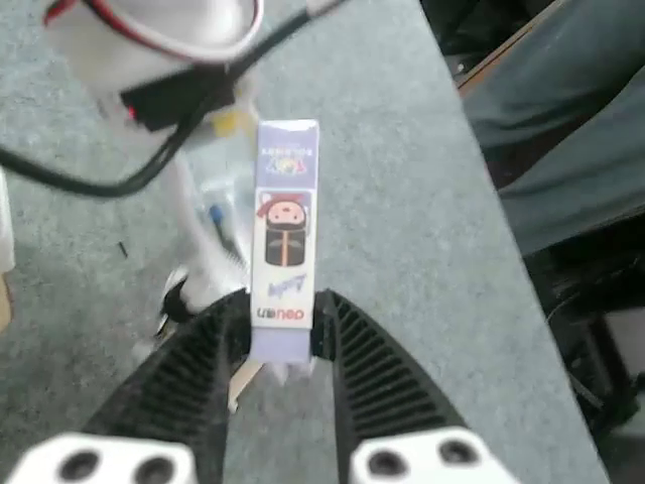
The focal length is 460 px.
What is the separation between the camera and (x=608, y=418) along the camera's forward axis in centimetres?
131.5

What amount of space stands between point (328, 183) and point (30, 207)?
24.2cm

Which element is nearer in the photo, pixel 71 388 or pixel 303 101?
pixel 71 388

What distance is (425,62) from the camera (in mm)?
562

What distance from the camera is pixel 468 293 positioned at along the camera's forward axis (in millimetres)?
472

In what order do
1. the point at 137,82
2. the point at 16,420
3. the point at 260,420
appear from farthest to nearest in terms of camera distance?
the point at 260,420 → the point at 16,420 → the point at 137,82

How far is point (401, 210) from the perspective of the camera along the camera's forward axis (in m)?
0.47

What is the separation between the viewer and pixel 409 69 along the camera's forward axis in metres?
0.54

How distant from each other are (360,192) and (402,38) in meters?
0.23

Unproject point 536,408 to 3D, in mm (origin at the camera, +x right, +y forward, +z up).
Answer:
(221, 464, -173)

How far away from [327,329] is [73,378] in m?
0.24

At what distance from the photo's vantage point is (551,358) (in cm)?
49.6

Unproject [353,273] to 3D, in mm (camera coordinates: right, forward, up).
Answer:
(33, 416, -33)

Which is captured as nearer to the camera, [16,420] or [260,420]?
[16,420]

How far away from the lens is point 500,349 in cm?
46.7

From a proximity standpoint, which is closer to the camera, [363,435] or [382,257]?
[363,435]

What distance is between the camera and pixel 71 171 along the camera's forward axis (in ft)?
1.10

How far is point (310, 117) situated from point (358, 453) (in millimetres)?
406

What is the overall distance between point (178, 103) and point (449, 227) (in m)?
0.39

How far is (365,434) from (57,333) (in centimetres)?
28.1

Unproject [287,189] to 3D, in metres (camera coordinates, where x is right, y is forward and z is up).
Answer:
(-0.008, 0.126, 0.013)

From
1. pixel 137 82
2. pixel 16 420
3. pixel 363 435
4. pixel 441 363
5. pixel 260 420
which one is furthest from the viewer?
pixel 441 363

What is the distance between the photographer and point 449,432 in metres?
0.08
